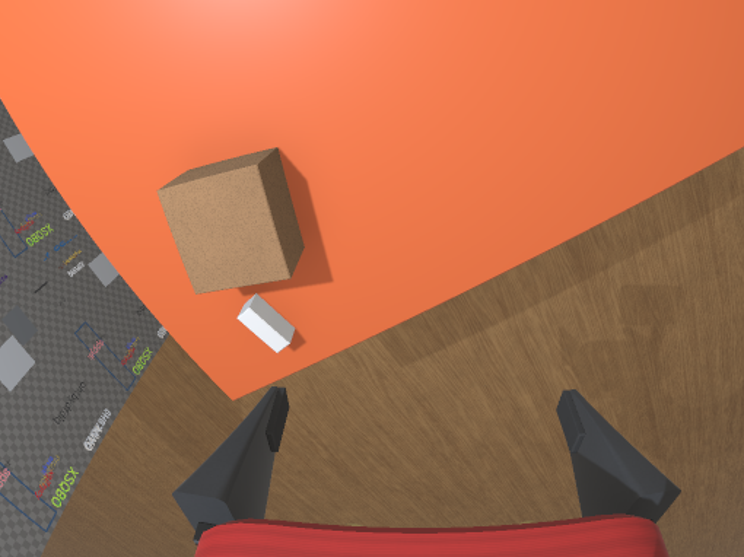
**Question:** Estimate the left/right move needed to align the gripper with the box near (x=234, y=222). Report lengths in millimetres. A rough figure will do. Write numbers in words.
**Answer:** Left: one hundred eighteen millimetres

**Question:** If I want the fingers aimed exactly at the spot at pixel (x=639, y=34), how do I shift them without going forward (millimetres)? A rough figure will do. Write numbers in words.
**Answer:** Right: one hundred sixty-nine millimetres, up: one hundred twenty-three millimetres

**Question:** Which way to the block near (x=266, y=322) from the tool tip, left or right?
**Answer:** Left

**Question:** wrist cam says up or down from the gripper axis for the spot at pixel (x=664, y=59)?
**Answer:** Up

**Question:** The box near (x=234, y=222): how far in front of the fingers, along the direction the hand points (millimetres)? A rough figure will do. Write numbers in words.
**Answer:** One hundred sixty-five millimetres

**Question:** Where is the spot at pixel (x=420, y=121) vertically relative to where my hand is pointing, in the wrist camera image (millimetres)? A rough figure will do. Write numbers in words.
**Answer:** Up: forty-two millimetres

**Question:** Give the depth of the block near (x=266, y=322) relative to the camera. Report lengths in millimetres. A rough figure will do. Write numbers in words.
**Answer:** Three hundred fifty-seven millimetres

